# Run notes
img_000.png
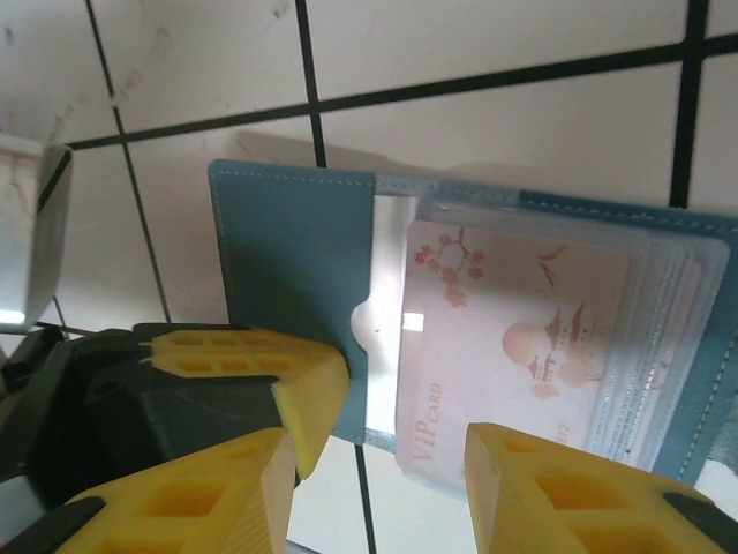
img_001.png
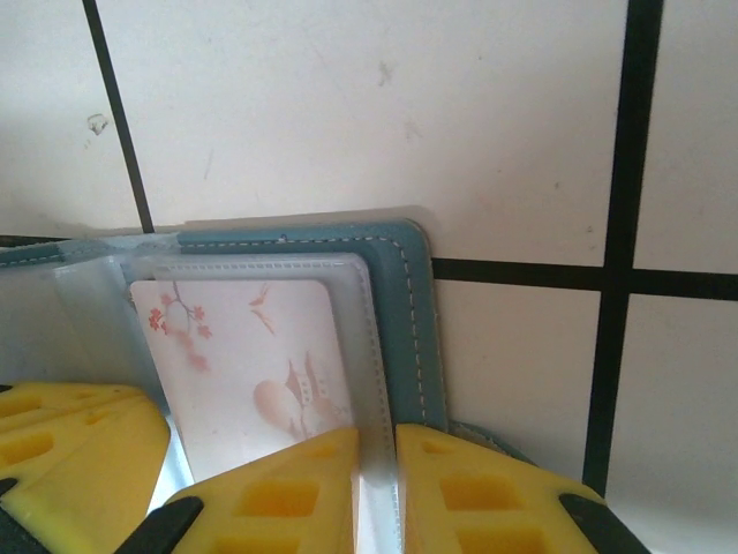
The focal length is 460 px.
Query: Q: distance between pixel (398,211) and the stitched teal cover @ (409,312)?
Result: Roughly 1.8 centimetres
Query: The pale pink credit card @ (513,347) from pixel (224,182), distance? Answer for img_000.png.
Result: Roughly 10.8 centimetres
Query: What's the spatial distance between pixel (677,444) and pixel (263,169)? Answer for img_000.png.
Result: Roughly 14.4 centimetres
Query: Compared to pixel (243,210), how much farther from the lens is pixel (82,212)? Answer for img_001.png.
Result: Roughly 2.3 centimetres
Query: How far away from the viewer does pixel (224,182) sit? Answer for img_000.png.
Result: Roughly 15.6 centimetres
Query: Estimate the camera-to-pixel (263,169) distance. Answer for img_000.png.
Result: Roughly 15.0 centimetres
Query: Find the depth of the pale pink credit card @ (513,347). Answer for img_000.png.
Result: Roughly 12.4 centimetres
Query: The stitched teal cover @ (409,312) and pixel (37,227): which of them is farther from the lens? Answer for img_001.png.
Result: Pixel (37,227)
